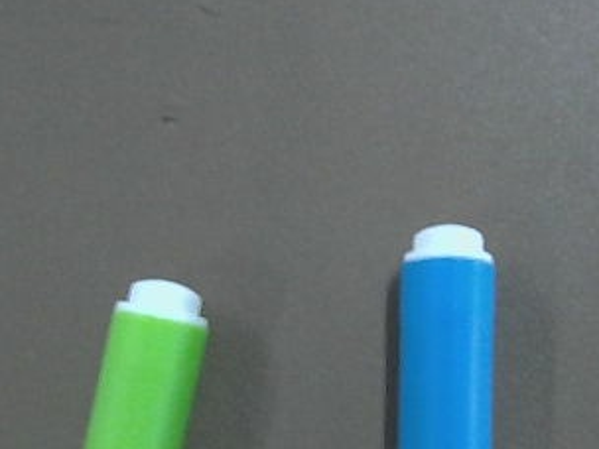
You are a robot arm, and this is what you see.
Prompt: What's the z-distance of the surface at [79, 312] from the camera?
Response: About 165 millimeters from the camera.

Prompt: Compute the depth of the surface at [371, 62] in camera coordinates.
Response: It's 169 millimeters away.

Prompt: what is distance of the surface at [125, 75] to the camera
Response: About 173 millimeters.

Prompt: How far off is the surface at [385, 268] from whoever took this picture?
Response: I'd say 162 millimeters.

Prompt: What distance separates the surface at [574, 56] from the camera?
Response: Looks like 166 millimeters.

